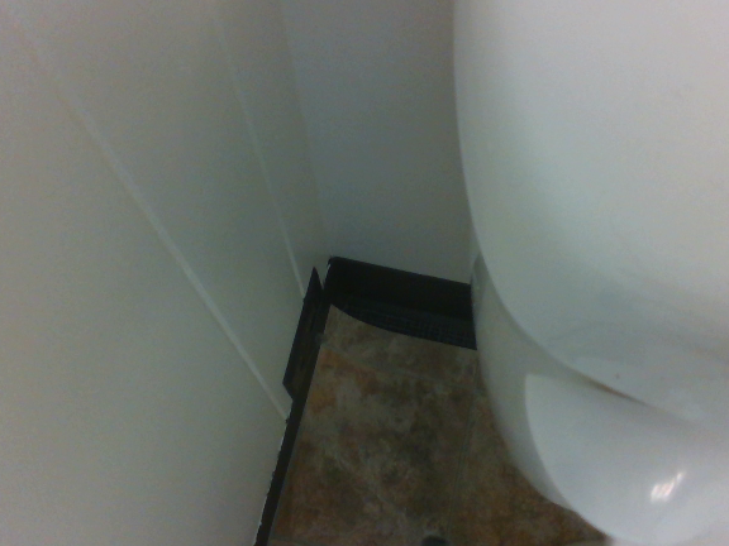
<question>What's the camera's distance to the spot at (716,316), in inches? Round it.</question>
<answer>6 inches.</answer>
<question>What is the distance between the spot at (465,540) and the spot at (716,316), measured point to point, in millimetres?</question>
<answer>826 millimetres.</answer>
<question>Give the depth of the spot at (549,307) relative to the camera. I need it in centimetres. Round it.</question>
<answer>17 centimetres.</answer>
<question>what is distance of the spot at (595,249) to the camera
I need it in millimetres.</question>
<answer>156 millimetres.</answer>
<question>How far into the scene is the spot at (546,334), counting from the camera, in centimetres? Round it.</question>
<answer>17 centimetres.</answer>
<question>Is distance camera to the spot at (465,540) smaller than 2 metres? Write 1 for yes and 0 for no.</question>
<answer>1</answer>
